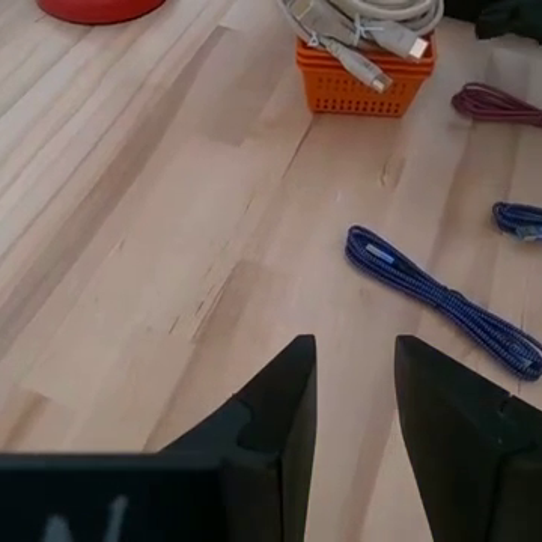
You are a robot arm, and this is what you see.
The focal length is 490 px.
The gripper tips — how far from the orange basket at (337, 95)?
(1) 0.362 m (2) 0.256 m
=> 1
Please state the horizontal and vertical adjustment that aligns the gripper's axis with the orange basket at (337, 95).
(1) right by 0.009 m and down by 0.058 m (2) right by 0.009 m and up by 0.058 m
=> 2
